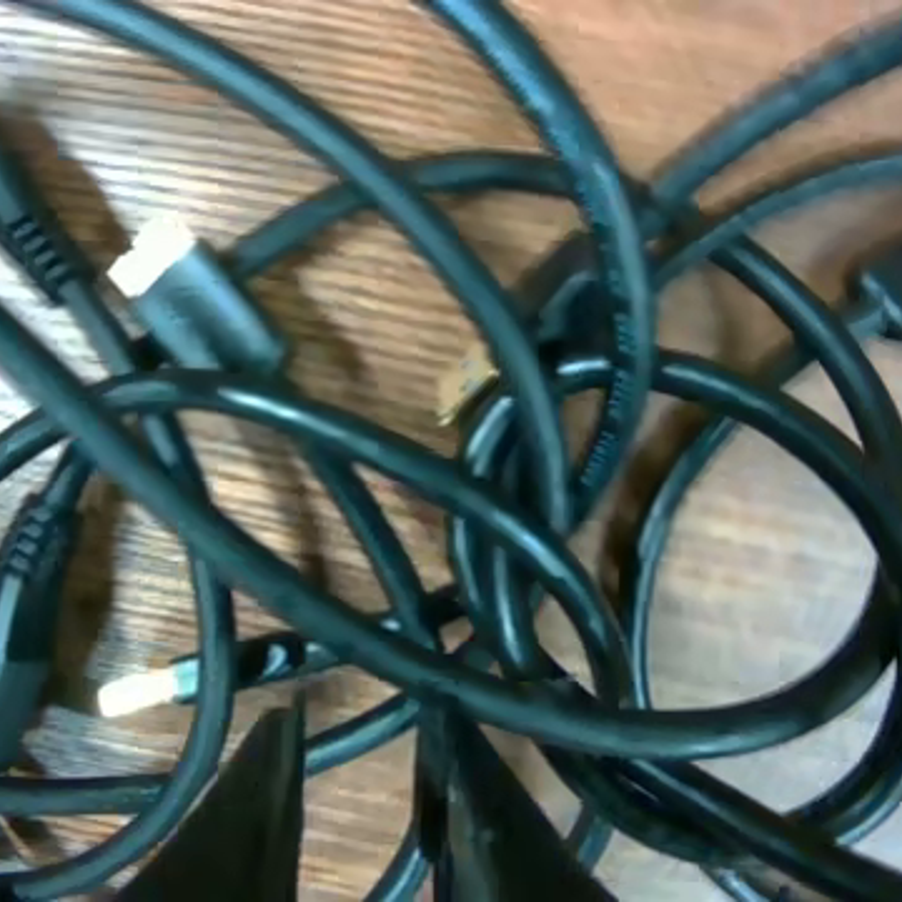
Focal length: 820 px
Poking the silver plug so it moves away from the image's vertical centre line: right or left side?
Right.
Which way, left or right, should you tell someone standing behind the camera and facing the same way to turn so the silver plug is straight ahead?
Left.
